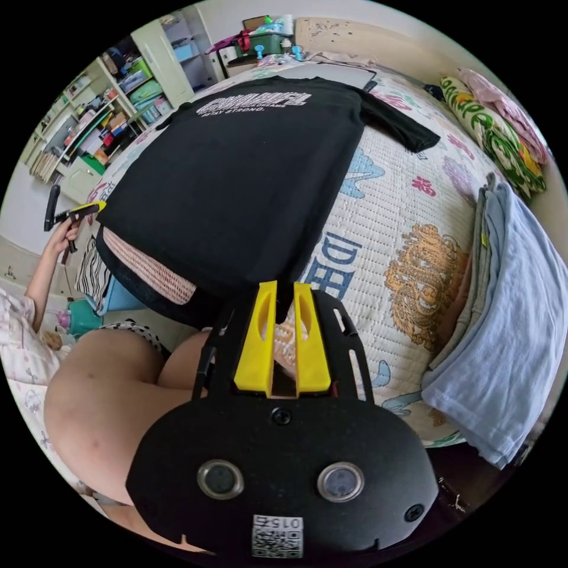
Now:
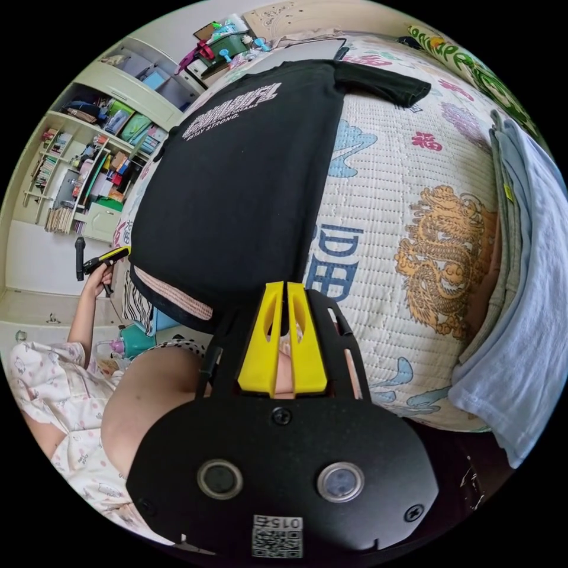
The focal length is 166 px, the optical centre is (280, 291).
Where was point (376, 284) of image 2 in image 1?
[367, 293]
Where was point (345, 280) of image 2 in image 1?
[341, 285]
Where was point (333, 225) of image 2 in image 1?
[337, 235]
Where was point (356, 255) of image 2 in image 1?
[353, 265]
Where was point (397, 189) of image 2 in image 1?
[394, 218]
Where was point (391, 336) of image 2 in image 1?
[376, 340]
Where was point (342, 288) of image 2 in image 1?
[338, 292]
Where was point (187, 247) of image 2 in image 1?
[180, 219]
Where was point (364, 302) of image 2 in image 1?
[356, 307]
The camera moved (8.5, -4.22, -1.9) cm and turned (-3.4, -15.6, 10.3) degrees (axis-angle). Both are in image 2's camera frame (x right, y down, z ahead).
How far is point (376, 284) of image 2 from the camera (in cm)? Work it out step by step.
Same point in image 1: (367, 293)
Lens distortion: too large to triangulate
Estimated depth ≈ 29.1 cm
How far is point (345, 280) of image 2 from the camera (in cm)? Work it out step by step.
Same point in image 1: (341, 285)
Lens distortion: small
With the camera's turn undone = (341, 285) rotated by (3.4, 15.6, -10.3) degrees = (396, 256)
Shift in x = 396 − 345 = 51 px
Pixels from centre = 396 − 280 = 116 px
Depth = (focal length × move right − pixels from centre × move ahead) ÷ shift = (166 × 8.5 − 116 × (-1.9)) ÷ 51 = (1411 − (-220.4)) ÷ 51 = 1631.4 ÷ 51 = 32.0 cm
